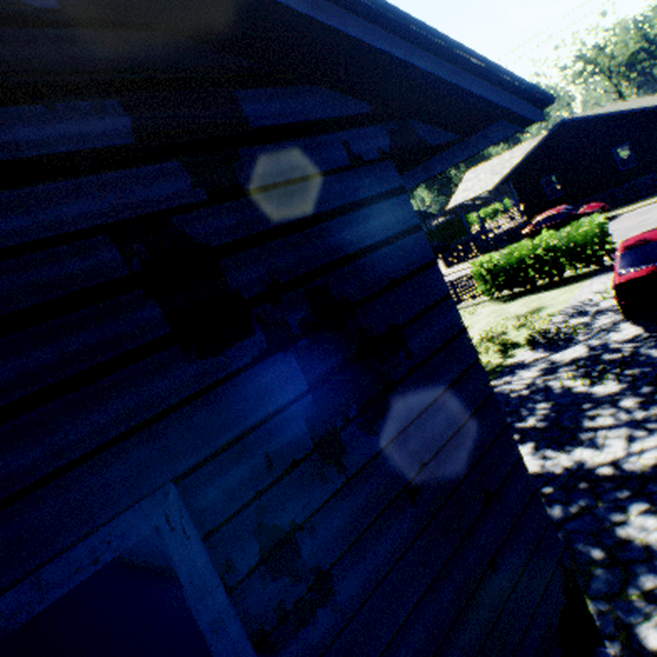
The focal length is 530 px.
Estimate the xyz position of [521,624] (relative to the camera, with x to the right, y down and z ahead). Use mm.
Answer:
(1087, 1652, 3090)

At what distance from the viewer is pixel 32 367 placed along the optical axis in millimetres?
1749

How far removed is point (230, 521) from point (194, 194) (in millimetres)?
1329

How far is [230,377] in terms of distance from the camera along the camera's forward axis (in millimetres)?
2207

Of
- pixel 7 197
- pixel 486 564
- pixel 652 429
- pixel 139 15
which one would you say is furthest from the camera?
pixel 652 429

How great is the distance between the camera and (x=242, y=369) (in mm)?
2250

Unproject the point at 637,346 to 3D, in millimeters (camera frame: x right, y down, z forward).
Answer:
(6309, 331, 10712)

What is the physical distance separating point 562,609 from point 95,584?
780cm

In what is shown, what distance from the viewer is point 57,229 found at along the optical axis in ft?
6.17

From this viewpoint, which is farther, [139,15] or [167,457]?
[139,15]

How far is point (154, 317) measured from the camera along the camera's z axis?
2.05 m

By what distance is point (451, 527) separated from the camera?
288cm

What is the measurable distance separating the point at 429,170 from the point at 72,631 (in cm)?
759

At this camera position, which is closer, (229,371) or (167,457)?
(167,457)

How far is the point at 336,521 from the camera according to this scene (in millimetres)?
2402

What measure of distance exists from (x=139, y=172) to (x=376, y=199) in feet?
4.63

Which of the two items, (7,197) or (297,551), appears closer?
(7,197)

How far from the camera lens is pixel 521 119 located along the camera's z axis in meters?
3.51

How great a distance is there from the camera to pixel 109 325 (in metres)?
1.93

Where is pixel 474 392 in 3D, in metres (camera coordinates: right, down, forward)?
(0.90, 0.38, 3.29)

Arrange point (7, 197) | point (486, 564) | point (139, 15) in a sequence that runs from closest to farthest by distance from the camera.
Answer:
point (7, 197), point (139, 15), point (486, 564)

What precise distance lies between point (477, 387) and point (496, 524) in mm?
786

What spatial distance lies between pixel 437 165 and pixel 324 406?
2560 millimetres
